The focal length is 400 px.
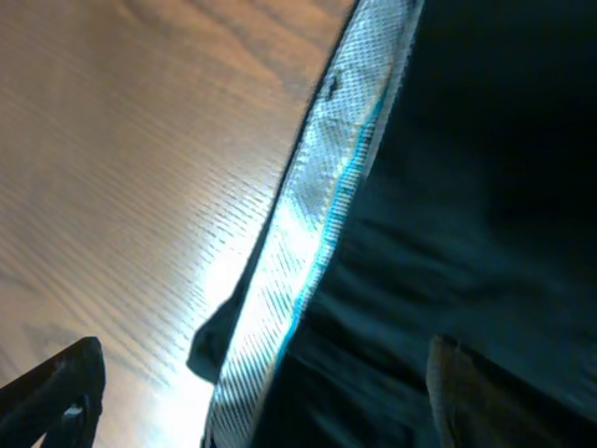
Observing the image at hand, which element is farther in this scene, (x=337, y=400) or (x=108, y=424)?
(x=108, y=424)

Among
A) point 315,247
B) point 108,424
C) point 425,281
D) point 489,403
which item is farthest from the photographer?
point 108,424

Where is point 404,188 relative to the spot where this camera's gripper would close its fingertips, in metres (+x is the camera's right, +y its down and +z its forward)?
(0.053, -0.049, 0.078)

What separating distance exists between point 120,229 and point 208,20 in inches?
4.75

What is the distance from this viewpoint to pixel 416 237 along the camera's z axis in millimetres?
174

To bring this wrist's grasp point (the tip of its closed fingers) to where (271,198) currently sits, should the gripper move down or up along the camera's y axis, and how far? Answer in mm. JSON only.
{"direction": "up", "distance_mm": 47}

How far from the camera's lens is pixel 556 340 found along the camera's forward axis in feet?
0.546

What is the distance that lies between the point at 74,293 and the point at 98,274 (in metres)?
0.026

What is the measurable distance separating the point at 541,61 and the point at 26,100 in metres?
0.260

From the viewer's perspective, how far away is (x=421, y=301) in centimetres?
17.8

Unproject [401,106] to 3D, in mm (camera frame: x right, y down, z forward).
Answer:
(41, -48, 168)

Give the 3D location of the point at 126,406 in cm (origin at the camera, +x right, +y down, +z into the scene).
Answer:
(-10.8, 11.4, 24.4)

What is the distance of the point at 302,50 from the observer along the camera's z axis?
17.7cm

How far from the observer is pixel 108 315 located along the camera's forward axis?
0.235 meters

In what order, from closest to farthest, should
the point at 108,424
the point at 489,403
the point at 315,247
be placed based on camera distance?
the point at 489,403 < the point at 315,247 < the point at 108,424

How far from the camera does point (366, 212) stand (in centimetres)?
17.8

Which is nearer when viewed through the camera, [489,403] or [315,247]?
[489,403]

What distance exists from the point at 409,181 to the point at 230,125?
3.41 inches

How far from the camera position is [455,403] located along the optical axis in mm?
82

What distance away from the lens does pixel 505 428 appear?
0.216 feet

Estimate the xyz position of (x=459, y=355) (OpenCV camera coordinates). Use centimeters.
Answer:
(3.3, 2.7, 8.6)

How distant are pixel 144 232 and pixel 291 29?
0.128 meters

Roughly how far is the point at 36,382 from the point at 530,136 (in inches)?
6.79

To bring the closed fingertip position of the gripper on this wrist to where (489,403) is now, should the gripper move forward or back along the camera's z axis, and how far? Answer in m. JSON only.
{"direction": "back", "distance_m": 0.023}

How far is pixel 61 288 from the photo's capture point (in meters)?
0.242

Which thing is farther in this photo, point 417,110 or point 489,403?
point 417,110

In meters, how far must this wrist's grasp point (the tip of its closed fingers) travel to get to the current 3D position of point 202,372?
0.140
